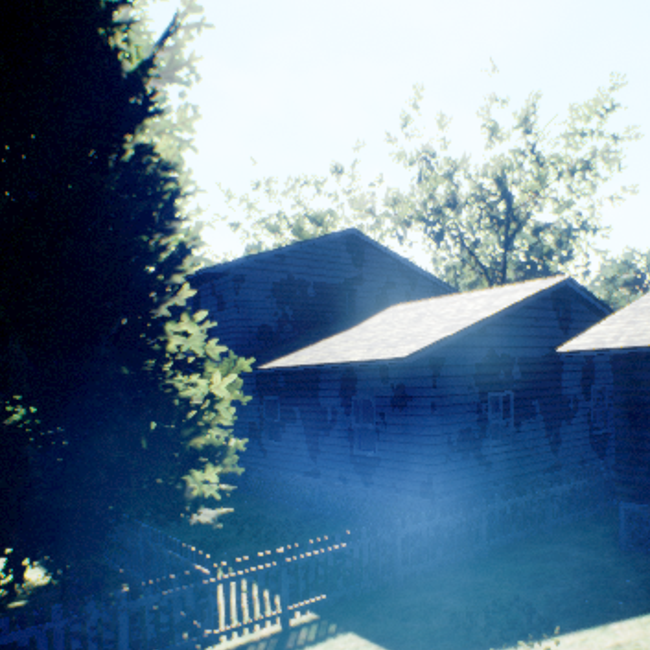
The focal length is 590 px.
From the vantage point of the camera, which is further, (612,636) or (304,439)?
(304,439)

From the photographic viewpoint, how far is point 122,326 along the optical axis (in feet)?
41.6

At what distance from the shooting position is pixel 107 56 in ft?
38.9

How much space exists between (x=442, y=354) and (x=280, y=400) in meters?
7.09

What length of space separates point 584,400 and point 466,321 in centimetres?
599

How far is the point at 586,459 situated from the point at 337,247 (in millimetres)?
13123

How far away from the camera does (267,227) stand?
68.4 m

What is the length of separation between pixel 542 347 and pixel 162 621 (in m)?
12.2

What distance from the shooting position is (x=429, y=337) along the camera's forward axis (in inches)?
540

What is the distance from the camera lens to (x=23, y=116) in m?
12.0

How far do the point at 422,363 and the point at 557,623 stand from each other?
6727 millimetres

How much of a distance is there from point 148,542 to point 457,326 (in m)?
8.13

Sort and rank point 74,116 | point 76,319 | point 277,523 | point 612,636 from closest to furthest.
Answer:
point 612,636 → point 76,319 → point 74,116 → point 277,523

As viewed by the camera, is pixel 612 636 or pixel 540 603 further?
pixel 540 603

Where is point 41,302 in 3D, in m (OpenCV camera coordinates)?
(-4.87, -0.29, 11.27)

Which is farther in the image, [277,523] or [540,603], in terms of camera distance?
[277,523]

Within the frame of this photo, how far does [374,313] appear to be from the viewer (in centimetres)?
2221

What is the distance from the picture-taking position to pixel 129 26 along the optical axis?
44.4ft

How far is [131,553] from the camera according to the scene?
11884 mm

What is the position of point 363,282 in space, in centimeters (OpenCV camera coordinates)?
(179, -169, 2568)

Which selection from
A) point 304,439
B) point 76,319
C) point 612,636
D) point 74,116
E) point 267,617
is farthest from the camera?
point 304,439

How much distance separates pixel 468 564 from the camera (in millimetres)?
11765

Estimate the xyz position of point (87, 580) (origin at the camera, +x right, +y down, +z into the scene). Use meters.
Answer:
(-3.91, 4.32, 10.03)
